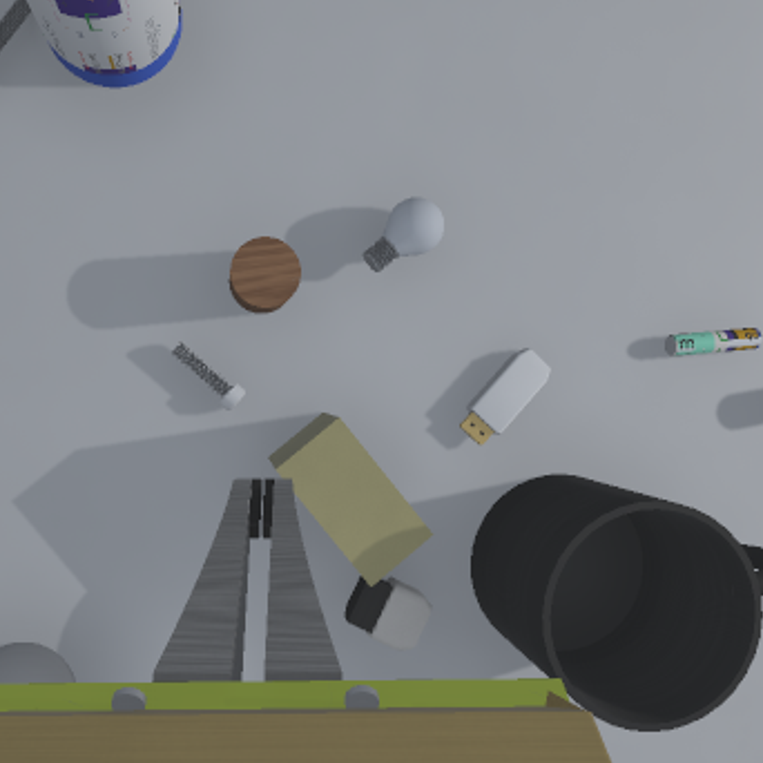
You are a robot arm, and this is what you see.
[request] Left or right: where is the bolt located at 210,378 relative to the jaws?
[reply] left
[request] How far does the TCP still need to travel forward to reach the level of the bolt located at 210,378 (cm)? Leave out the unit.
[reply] 16.4
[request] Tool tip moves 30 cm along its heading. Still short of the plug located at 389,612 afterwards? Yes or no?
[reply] no
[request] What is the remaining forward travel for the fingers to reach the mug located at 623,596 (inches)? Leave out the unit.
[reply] 5.4
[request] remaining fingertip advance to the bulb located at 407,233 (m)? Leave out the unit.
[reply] 0.188
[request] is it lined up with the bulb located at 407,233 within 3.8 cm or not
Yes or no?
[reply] no
